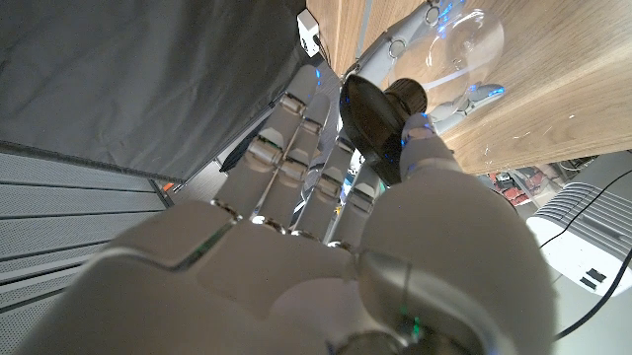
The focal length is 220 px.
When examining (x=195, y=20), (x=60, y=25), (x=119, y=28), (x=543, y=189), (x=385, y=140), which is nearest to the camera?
(x=385, y=140)

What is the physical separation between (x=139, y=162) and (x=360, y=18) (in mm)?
832

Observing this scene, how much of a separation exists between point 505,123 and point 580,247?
0.621m

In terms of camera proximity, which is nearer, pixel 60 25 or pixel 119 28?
pixel 60 25

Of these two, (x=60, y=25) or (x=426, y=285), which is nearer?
(x=426, y=285)

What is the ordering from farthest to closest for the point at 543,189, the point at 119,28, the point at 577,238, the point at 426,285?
the point at 543,189 > the point at 577,238 > the point at 119,28 > the point at 426,285

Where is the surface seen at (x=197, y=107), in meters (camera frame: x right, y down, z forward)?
(-0.422, -0.246, 0.754)

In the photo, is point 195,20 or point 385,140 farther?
point 195,20

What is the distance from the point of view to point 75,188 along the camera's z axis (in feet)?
4.171

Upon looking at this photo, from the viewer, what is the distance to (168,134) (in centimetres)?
75.7

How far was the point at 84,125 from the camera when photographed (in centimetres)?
55.7

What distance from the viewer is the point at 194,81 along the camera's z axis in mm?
669

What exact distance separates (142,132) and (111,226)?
1029mm

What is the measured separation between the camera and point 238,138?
1.065m

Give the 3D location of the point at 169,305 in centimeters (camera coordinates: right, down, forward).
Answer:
(-3.3, 2.4, 4.8)

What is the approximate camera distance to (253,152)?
3.99 inches

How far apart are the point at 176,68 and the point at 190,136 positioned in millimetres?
287

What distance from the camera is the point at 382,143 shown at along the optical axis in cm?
12.2

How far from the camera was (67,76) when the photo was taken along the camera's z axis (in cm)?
46.2

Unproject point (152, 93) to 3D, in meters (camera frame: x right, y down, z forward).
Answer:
(-0.463, -0.236, 0.607)

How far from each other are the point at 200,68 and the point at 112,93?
0.730 ft

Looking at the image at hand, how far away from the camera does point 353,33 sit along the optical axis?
2.096ft

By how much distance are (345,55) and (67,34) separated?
0.675 metres
